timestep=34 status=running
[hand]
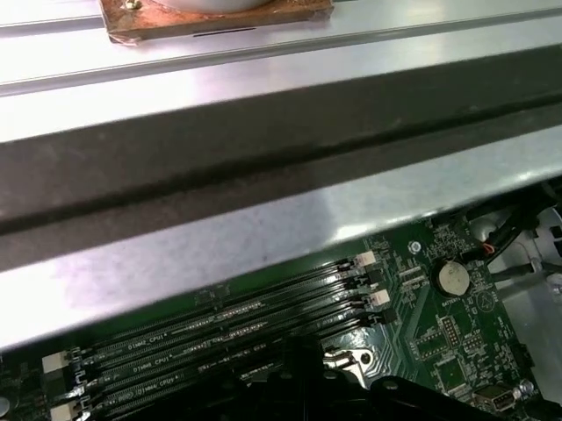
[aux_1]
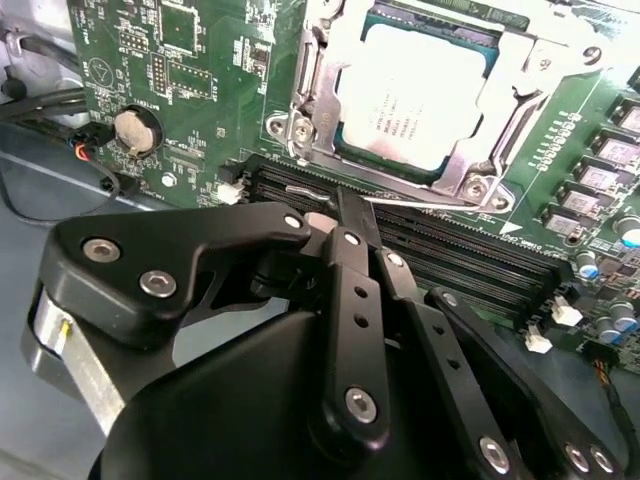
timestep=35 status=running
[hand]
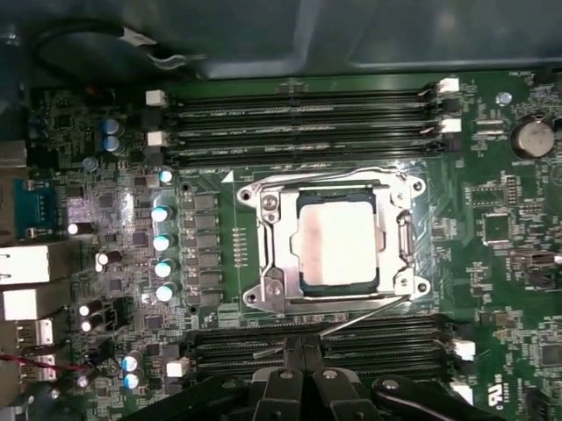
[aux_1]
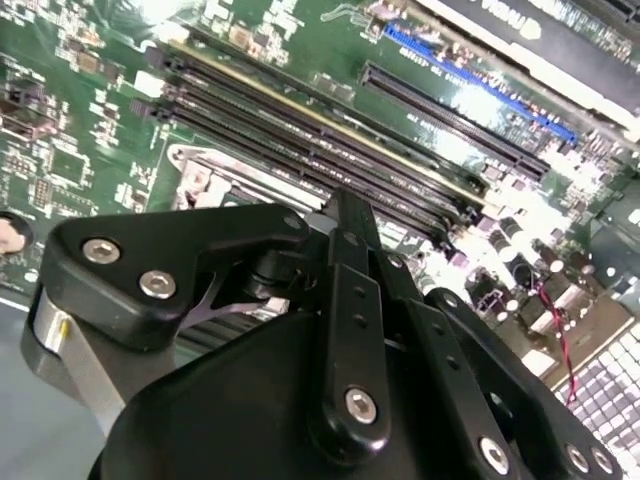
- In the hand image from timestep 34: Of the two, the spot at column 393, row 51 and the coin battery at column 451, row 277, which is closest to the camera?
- That's the coin battery at column 451, row 277.
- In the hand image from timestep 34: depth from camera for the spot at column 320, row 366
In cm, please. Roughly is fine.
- The spot at column 320, row 366 sits about 12 cm away.
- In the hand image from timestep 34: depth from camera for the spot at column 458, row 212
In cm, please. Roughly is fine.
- Approximately 22 cm.
